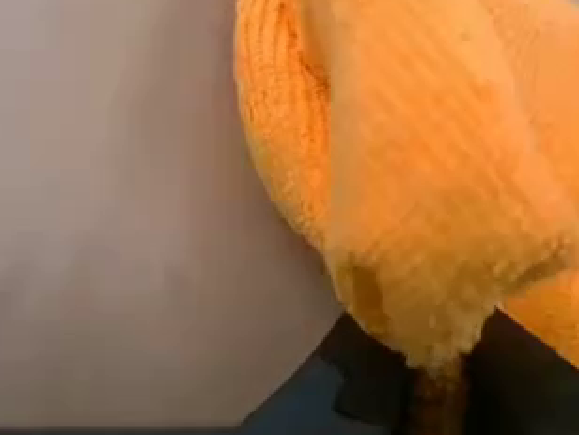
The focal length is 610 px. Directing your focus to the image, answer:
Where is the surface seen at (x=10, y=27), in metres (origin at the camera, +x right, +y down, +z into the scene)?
(-0.046, -0.032, 0.107)

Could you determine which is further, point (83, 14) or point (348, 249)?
point (83, 14)

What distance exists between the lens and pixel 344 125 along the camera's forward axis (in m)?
0.088

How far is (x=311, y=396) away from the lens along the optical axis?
66 mm

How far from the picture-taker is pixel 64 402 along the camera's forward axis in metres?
0.097

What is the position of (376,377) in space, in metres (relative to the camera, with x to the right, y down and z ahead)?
(0.010, 0.018, 0.071)

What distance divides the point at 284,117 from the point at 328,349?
0.039 meters

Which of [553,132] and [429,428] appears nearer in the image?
[429,428]

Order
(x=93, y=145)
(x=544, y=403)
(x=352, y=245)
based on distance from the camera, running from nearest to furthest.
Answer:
1. (x=544, y=403)
2. (x=352, y=245)
3. (x=93, y=145)

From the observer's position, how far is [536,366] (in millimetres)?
71

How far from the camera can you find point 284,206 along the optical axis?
0.332ft

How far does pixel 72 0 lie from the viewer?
11.1 cm

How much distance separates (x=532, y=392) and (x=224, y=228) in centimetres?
6.1

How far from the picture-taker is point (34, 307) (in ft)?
0.324

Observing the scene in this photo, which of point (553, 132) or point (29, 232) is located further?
point (553, 132)

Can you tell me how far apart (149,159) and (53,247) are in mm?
21

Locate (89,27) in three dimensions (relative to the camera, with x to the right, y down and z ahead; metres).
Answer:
(-0.035, -0.033, 0.111)

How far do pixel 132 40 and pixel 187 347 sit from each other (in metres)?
0.055

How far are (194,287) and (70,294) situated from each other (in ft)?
0.063

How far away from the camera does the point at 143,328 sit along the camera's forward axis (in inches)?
4.04

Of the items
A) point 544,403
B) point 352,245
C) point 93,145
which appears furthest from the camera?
point 93,145

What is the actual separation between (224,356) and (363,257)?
36 mm

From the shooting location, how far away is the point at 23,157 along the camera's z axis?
0.338ft
